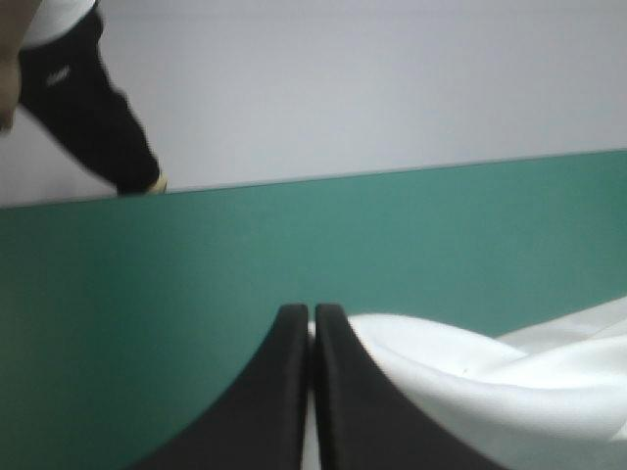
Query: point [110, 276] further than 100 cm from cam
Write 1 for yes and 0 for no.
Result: 0
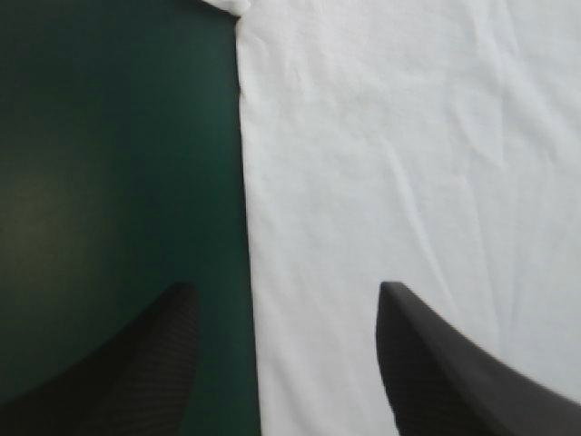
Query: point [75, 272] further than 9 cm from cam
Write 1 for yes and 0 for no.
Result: 1
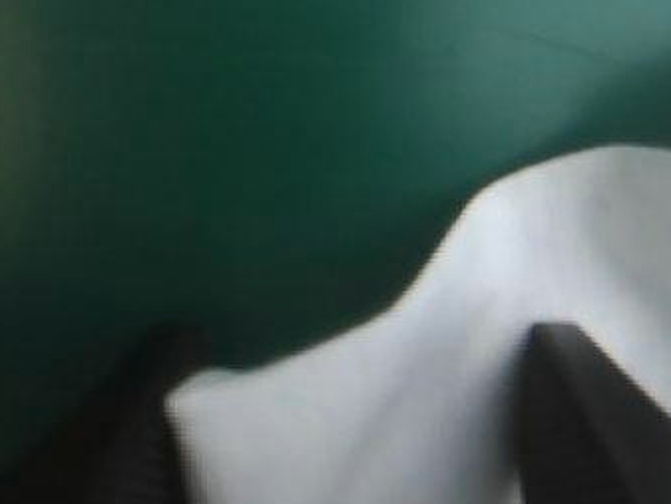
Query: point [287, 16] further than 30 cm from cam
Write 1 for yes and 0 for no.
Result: 0
